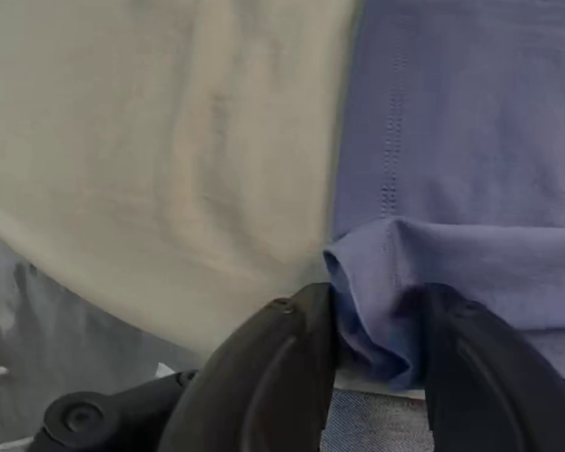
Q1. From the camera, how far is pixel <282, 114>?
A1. Its depth is about 12.9 cm.

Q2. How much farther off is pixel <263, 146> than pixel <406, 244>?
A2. By about 2.1 cm.

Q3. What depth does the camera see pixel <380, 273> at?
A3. That's 10.6 cm.

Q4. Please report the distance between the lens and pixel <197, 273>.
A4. 13.9 cm or so.

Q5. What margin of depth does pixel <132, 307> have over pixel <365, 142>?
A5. by 3.6 cm

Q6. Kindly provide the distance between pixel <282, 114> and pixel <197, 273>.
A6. I get 7.0 cm.

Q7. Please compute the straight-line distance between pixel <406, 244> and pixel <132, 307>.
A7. Around 11.9 cm.

